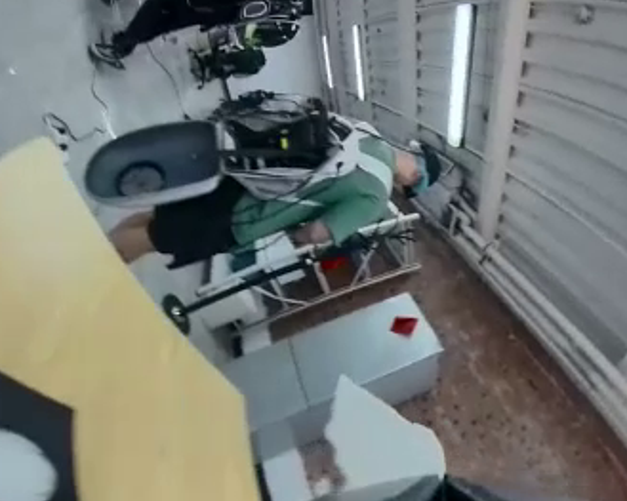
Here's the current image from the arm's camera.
Based on this photo, what's the distance between point (283, 298) and point (601, 117) in m?
=> 2.94 m
the depth at point (620, 94) in m?
=> 1.07 m
Is distance camera to point (283, 298) smaller than 2 m? Answer yes or no.
=> no
Estimate the distance that separates point (292, 418) and point (441, 208). In m, please.
=> 2.81 m
Work out how far point (441, 208) is from the camera's viewpoint. In m, please.
=> 3.26 m
If you stretched a string from point (620, 94) straight to point (462, 391), how long would it be in m?
=> 2.33 m
distance from camera to point (292, 418) in m?
=> 1.50 m
